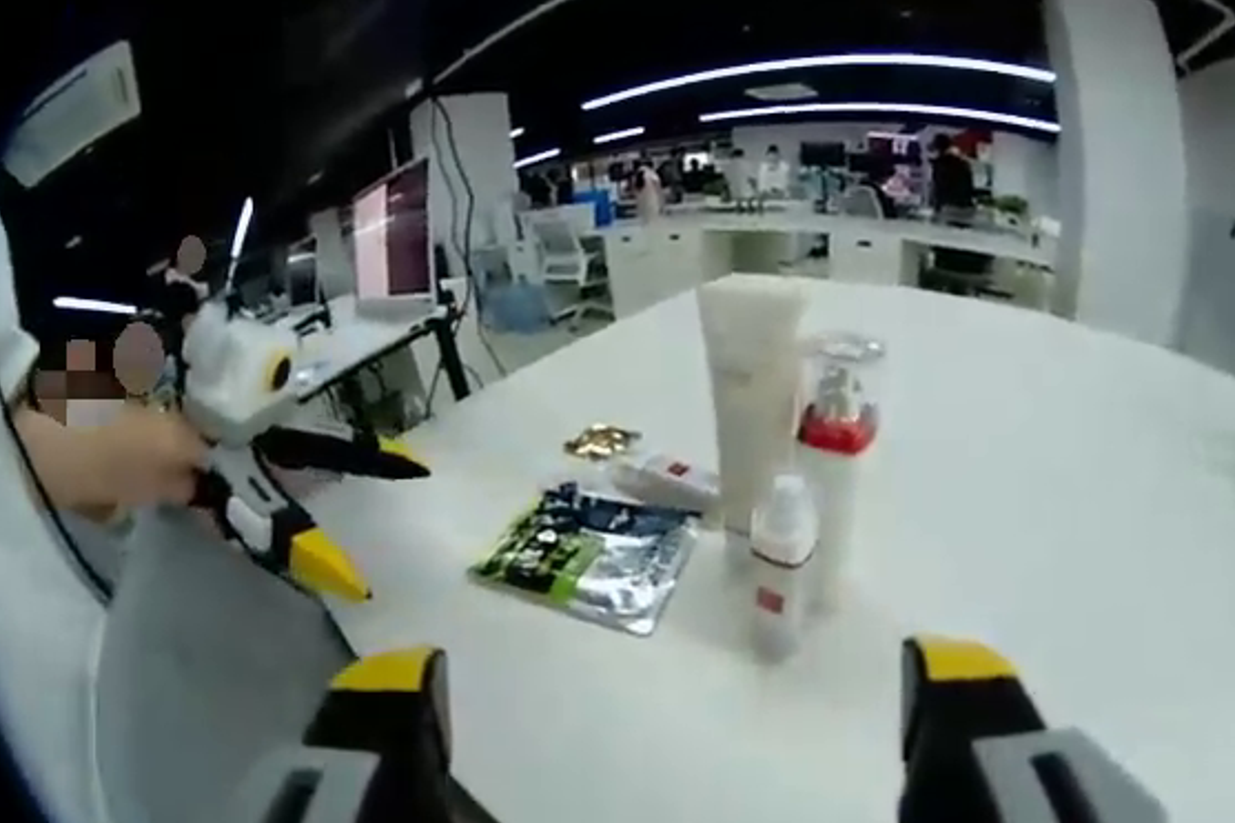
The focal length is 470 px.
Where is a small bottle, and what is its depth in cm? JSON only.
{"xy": [783, 520], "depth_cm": 20.3}
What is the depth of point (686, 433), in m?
0.486
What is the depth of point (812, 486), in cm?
23.1
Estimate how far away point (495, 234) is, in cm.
364.3
